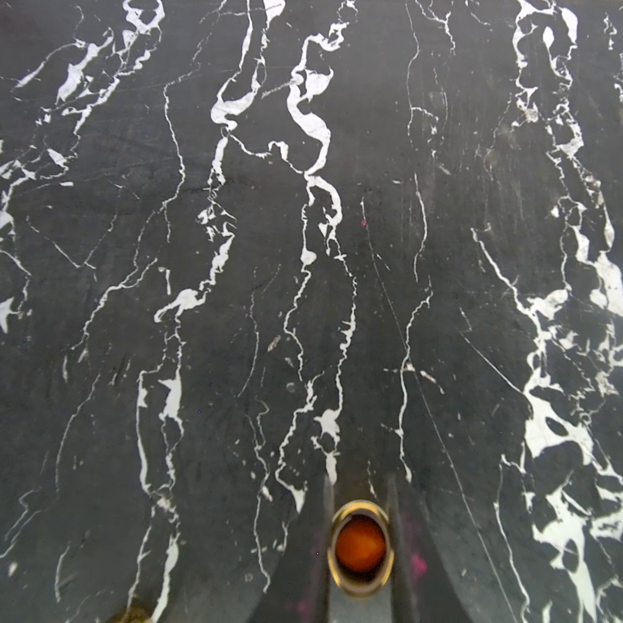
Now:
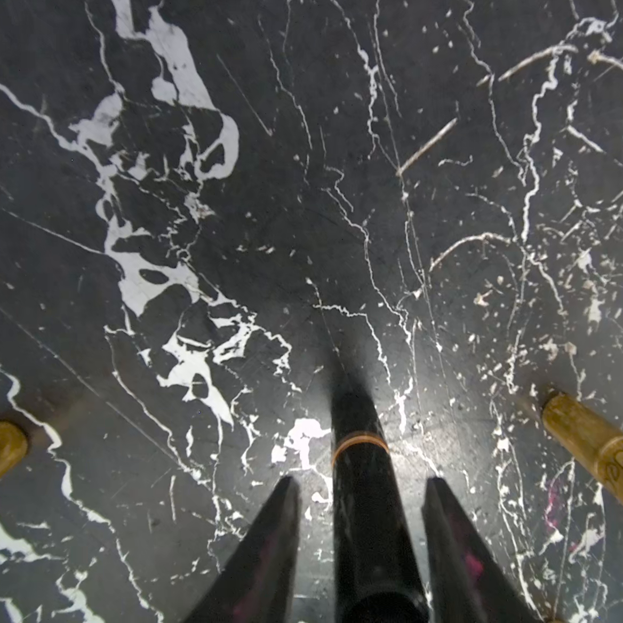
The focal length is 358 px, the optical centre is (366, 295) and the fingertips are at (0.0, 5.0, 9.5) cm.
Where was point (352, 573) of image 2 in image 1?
out of view
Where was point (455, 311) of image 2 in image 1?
out of view
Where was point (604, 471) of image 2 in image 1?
out of view
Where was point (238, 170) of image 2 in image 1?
out of view
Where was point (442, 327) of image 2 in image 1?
out of view
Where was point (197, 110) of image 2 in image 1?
[619, 317]
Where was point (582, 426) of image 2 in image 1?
out of view
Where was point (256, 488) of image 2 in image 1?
out of view
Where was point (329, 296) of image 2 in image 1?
out of view
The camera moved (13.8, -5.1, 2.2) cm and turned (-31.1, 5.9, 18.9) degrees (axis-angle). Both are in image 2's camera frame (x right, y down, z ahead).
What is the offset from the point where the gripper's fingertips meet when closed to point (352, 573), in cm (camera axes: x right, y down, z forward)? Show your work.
Same point in image 1: out of view, so can't triangulate
Estimated depth ~ 7.5 cm
Right of the camera ~ -0.3 cm
Down from the camera ~ 5.5 cm
From the fingertips = (right, down, depth) - fingertips = (-0.3, 5.5, 7.5) - (0.0, 5.0, 9.5) = (-0.3, 0.5, -2.0) cm
Would the fingertips close on that exact spot? yes
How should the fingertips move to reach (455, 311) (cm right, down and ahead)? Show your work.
Same point in image 1: out of view, so can't triangulate
Estimated depth ~ 14.5 cm
Right of the camera = (x - centre x) * depth / focal length = (455 - 366) * 14.5 / 358 = 3.6 cm
Down from the camera = (y - centre y) * depth / focal length = (311 - 295) * 14.5 / 358 = 0.6 cm
From the fingertips = (right, down, depth) - fingertips = (3.6, 0.6, 14.5) - (0.0, 5.0, 9.5) = (3.6, -4.4, 5.0) cm
Would the fingertips close on that exact spot? no
